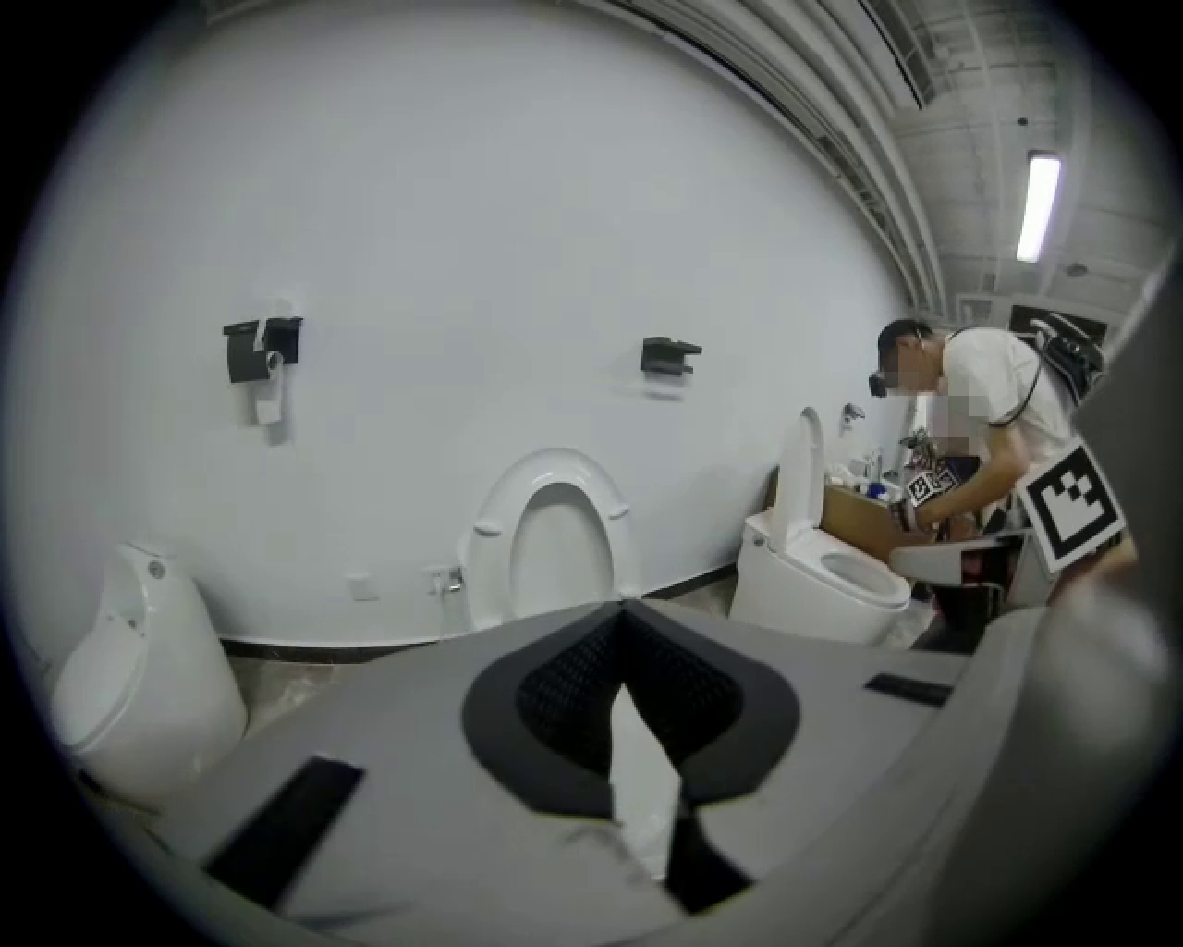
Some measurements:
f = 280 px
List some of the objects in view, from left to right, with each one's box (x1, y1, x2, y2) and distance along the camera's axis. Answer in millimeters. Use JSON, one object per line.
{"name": "white toilet", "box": [458, 448, 641, 631], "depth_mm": 542}
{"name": "white toilet", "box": [730, 409, 909, 646], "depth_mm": 831}

